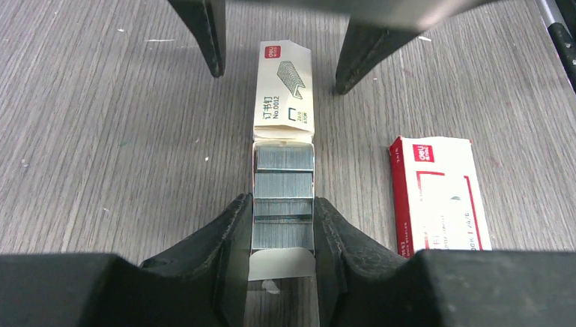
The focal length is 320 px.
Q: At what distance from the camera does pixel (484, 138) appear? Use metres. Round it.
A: roughly 0.19 metres
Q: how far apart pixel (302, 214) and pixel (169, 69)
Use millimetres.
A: roughly 115 millimetres
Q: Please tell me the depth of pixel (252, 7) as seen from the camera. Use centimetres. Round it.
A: roughly 21 centimetres
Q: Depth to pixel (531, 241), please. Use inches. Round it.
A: roughly 6 inches
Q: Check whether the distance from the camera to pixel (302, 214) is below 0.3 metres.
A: yes
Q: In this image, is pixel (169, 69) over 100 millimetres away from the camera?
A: yes
